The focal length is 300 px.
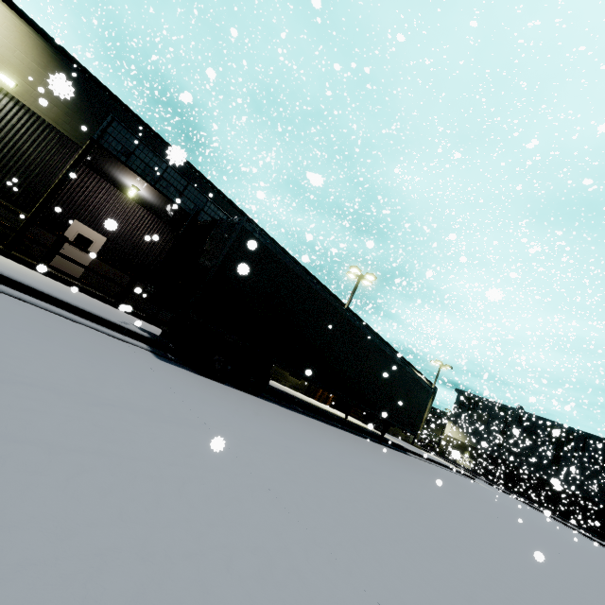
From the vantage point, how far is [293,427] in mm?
6555

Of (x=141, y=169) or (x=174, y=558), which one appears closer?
(x=174, y=558)

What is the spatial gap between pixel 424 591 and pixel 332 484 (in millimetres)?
1620

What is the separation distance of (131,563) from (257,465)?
6.43 ft

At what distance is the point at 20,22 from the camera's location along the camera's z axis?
1098cm

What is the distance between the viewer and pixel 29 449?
5.21ft

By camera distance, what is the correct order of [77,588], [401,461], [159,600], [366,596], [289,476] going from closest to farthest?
[77,588], [159,600], [366,596], [289,476], [401,461]

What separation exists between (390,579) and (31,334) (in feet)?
14.8

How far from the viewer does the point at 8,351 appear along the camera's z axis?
2748mm

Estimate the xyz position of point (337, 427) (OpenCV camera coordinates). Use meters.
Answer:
(1.40, 4.94, 11.94)

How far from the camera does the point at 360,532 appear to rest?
2678 millimetres

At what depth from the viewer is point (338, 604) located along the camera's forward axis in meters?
1.59

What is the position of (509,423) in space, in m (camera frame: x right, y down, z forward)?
(43.47, 25.45, 63.38)

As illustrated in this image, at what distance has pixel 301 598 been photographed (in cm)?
151

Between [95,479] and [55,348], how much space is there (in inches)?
106

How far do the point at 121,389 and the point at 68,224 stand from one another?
14943 millimetres

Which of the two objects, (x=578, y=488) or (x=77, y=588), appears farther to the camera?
(x=578, y=488)

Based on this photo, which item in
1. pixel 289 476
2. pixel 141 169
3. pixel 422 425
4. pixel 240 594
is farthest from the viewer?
pixel 422 425

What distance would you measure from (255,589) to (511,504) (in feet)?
86.0

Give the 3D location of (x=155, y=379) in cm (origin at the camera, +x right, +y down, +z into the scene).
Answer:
(-220, 115, 453)

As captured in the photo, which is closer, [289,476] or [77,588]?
[77,588]

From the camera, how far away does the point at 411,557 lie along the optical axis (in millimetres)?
2730

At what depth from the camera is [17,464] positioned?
56.8 inches
